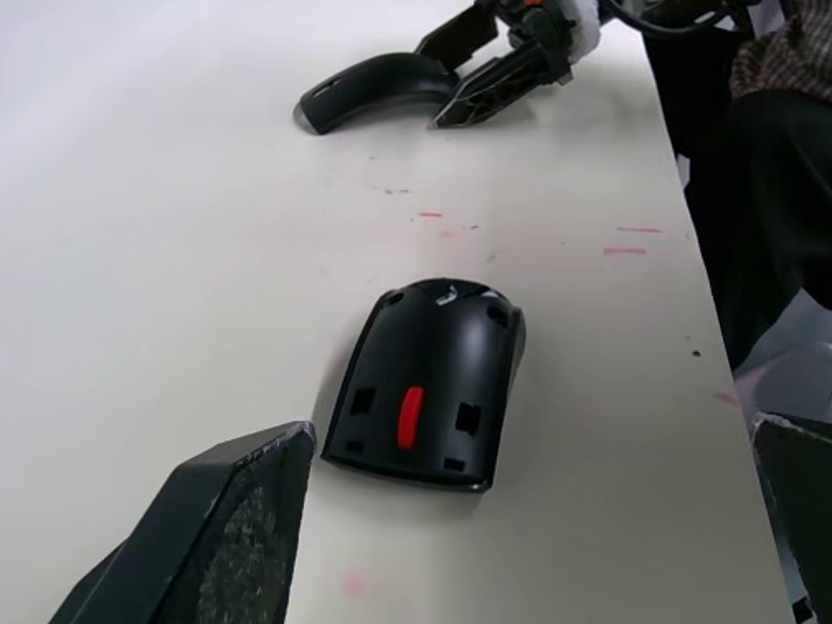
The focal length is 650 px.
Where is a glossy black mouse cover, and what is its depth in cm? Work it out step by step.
Position in the image: (420, 406)
Edge pixels: (350, 361), (508, 397)
Span in the image = √((508 - 350)² + (397 - 361)²) = 162 px
Physical span ≈ 5.8 cm
Depth = focal length × physical span / span in the image = 650 × 5.8 / 162 = 23.3 cm
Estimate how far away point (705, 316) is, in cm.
28.8
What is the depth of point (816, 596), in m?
0.087
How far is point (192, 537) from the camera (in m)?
0.063
